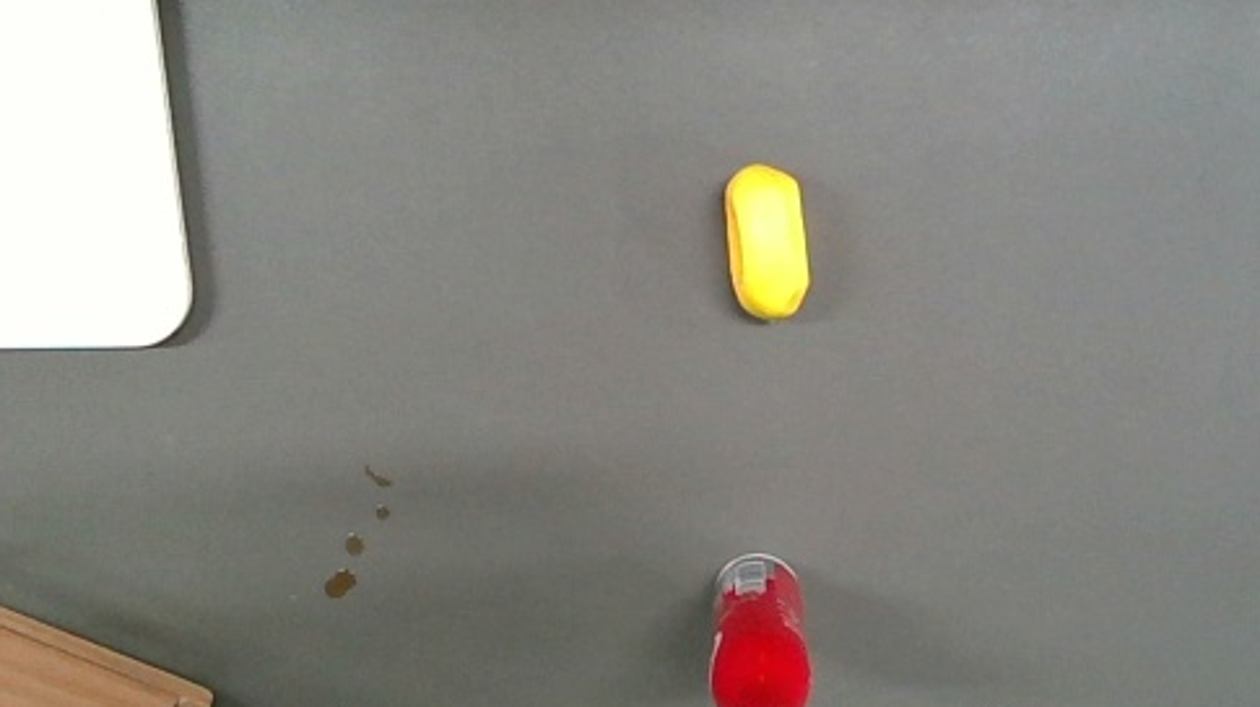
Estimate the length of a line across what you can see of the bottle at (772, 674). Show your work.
Actual size ≈ 5.0 cm
Edges: (710, 674), (811, 674)
Size in pixels = 811 − 710 = 101 px
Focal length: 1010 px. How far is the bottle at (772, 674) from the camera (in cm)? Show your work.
Depth = focal length × actual size / size in pixels = 1010 × 5.0 / 101 = 50.0 cm
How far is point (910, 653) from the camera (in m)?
0.63
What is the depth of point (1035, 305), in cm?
58.4
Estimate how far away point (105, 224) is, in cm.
56.5
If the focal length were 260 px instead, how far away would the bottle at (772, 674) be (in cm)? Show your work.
Depth = focal length × actual size / size in pixels = 260 × 5.0 / 101 = 12.9 cm
